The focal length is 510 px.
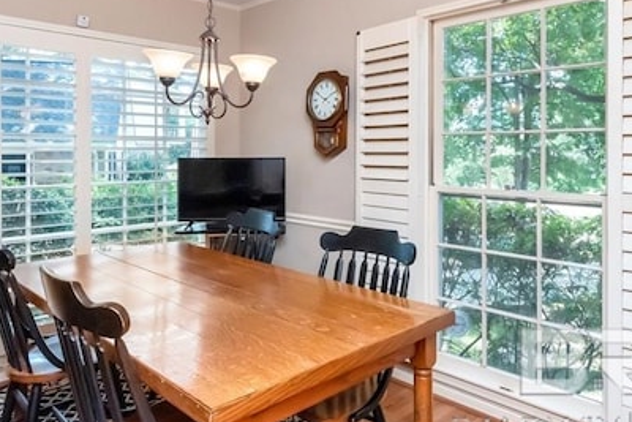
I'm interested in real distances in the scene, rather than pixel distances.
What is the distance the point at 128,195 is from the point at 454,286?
89.4 inches

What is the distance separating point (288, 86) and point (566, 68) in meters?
1.96

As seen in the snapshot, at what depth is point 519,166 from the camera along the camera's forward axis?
2657 millimetres

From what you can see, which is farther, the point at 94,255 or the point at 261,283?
the point at 94,255

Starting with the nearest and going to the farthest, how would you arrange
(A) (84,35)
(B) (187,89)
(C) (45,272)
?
(C) (45,272), (A) (84,35), (B) (187,89)

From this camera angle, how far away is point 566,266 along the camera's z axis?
2518mm

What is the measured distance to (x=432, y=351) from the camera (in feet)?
5.88

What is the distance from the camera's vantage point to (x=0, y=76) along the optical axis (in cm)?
295

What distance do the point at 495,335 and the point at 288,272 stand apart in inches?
49.5

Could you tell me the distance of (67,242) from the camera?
10.9 ft

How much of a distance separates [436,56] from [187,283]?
6.20 feet

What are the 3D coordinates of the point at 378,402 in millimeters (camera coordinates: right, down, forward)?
(229, 701, 1908)

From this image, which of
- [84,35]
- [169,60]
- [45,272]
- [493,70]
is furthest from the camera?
[84,35]

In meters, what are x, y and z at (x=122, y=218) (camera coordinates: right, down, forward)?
(-1.35, 0.05, 3.53)

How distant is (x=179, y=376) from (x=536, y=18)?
7.75ft

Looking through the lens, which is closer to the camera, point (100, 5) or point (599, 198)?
point (599, 198)

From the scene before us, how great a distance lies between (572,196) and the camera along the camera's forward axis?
2447 mm

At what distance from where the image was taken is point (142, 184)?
364 centimetres

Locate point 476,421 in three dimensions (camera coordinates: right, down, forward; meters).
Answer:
(0.85, 1.11, 2.75)

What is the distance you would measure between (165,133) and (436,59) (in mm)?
2021

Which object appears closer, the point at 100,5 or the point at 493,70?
the point at 493,70

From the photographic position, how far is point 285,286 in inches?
84.9

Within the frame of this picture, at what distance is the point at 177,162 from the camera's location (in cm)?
368
